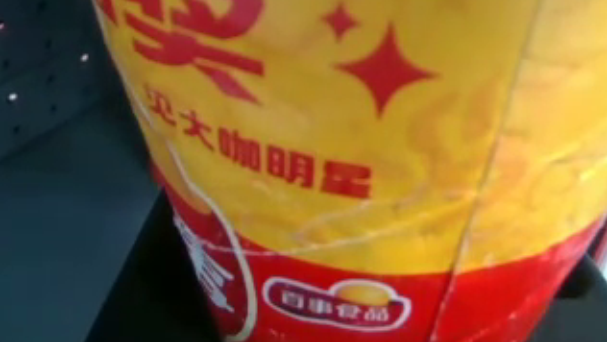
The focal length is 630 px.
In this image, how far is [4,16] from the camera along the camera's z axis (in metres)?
0.289

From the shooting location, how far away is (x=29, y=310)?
0.305 m

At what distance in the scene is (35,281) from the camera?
1.027 feet

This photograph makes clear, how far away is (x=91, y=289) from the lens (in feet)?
1.046

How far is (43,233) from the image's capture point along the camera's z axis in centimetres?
32.8

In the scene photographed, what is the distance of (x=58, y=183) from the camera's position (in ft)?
1.141

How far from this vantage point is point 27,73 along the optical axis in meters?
0.324

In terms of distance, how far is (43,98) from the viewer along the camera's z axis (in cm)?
34.5
